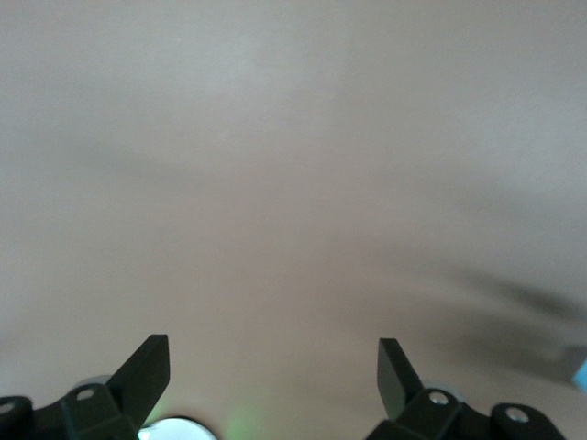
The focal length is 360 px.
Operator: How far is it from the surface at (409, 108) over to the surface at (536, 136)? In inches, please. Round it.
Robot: roughly 6 inches
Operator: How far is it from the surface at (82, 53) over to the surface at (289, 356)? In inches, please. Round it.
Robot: roughly 21 inches
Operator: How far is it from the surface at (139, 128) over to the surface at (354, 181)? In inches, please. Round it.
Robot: roughly 12 inches
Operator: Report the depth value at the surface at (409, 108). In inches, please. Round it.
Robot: roughly 18 inches
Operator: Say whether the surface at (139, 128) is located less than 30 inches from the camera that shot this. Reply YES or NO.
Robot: YES
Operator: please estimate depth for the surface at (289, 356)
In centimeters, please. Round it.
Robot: roughly 57 centimeters
